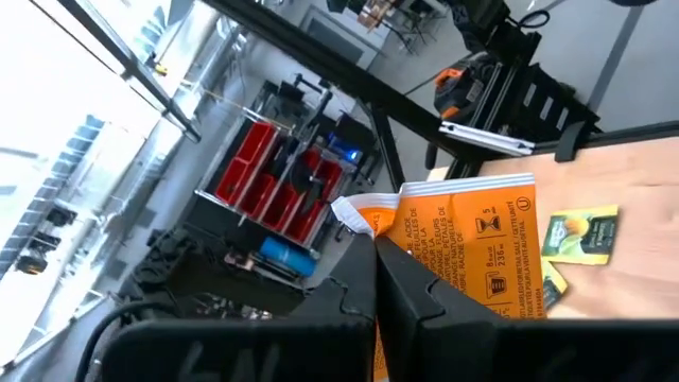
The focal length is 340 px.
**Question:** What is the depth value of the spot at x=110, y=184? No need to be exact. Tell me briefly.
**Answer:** Somewhere near 4.0 m.

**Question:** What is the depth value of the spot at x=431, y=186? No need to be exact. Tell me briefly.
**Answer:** Somewhere near 0.1 m.

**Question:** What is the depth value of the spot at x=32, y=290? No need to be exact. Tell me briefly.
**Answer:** Somewhere near 3.7 m.

